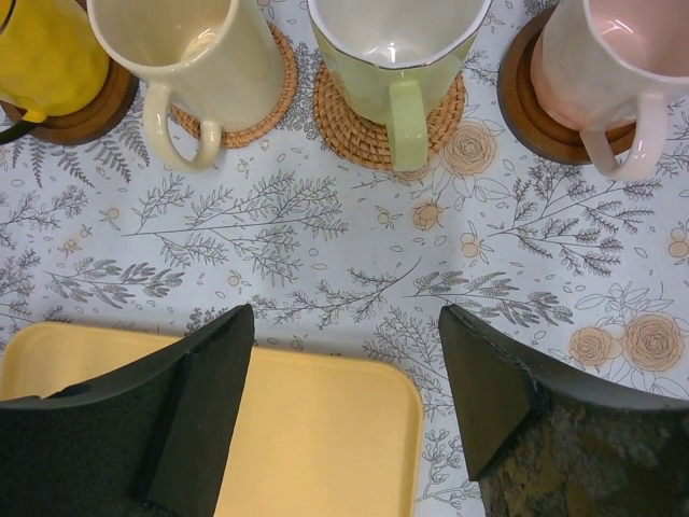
**Is the gripper going to be short of the glossy yellow ceramic mug at (54, 61) even after moving 10 cm in the direction it points? Yes or no?**
yes

**Fingertips: closer than 41 cm to the pale green cup at (393, 53)? Yes or no?**
yes

**how far r the fingers from the pink cup at (610, 58)
No need to be exact. Tell me briefly.**
Looks like 18 cm.

**In image terms, is the glossy yellow ceramic mug at (54, 61) left of the end effector? Yes or no?**
yes

